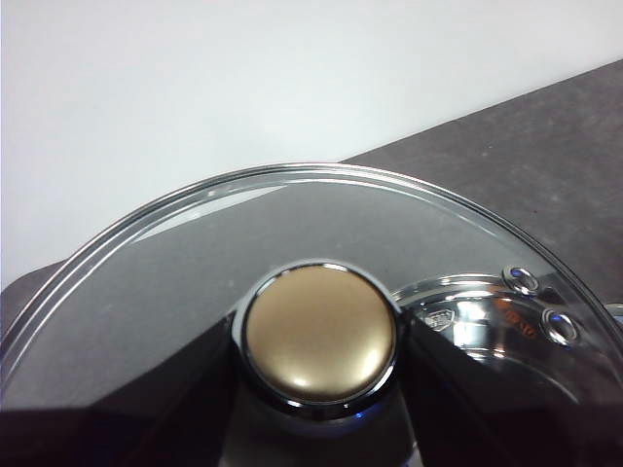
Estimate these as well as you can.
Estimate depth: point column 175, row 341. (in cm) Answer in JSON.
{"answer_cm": 17.5}

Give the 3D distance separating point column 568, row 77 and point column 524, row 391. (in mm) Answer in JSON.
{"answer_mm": 974}

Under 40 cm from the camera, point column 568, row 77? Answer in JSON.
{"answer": false}

